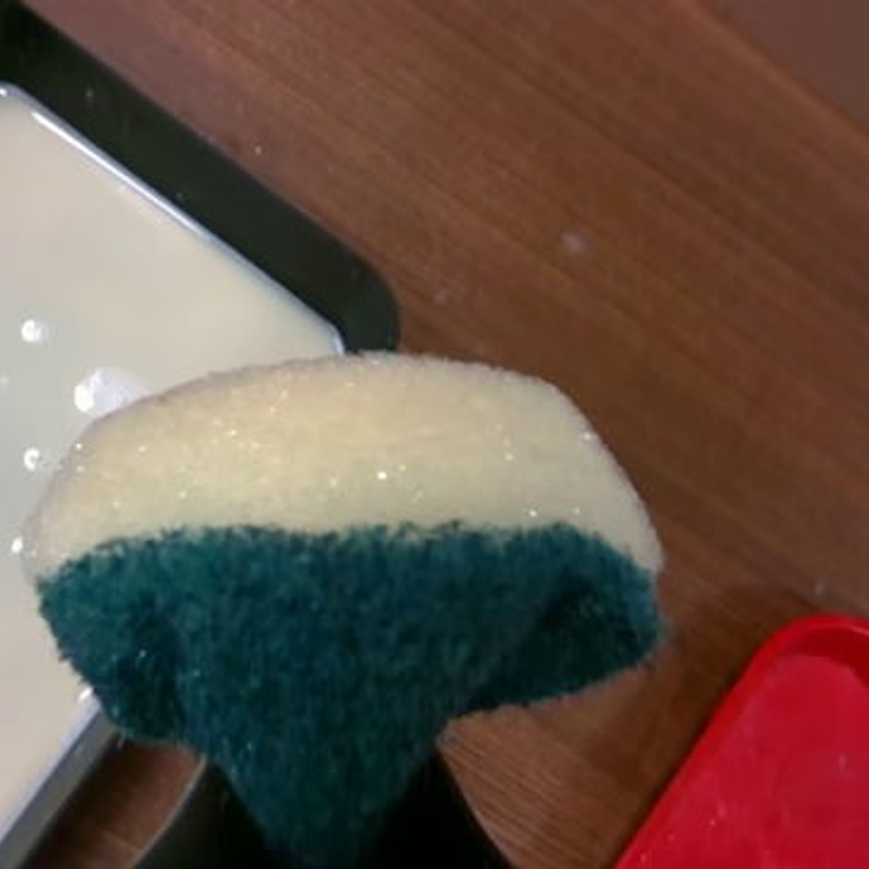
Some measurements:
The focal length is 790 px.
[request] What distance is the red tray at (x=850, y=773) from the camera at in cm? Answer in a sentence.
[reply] That's 28.4 cm.
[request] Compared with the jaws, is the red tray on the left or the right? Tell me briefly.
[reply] Confirmed: right.
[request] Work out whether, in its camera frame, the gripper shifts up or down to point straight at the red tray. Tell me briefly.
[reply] Should be down.
